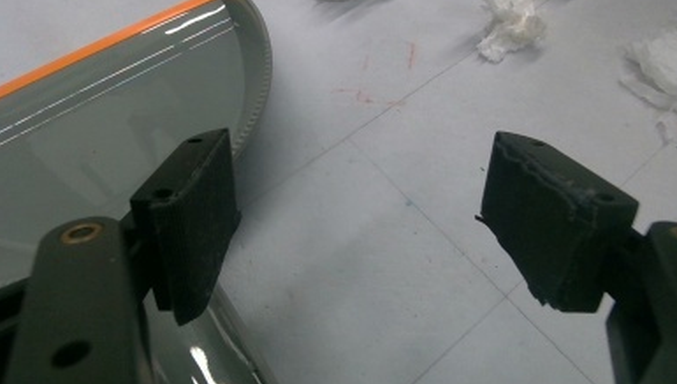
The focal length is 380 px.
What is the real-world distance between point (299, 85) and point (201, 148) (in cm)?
10.9

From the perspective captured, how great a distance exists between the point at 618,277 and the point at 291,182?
0.122 meters

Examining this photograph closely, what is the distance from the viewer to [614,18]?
0.200 metres

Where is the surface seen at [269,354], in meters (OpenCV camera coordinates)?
(-0.024, 0.058, 0.135)

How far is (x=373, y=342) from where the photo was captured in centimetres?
13.5

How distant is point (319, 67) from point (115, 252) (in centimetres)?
15.3

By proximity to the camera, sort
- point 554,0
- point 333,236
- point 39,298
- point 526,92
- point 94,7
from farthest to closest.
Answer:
point 94,7 → point 554,0 → point 526,92 → point 333,236 → point 39,298

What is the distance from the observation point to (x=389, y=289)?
143 mm

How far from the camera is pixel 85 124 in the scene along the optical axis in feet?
0.616

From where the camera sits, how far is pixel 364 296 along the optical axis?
0.467 ft

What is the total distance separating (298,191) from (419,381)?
0.086 meters

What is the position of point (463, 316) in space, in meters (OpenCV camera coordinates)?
(0.045, 0.045, 0.137)

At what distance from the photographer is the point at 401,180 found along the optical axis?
6.46 inches

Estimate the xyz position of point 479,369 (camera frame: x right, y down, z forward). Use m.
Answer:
(0.048, 0.060, 0.128)

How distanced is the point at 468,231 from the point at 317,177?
6.7cm

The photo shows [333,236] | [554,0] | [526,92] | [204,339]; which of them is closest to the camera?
[204,339]

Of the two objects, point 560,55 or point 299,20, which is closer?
point 560,55

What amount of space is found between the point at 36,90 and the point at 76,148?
48 mm

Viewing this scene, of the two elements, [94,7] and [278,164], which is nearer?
[278,164]

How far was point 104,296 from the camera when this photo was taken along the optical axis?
0.195 feet

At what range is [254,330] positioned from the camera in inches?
5.48

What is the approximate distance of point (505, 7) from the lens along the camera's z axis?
7.55 inches
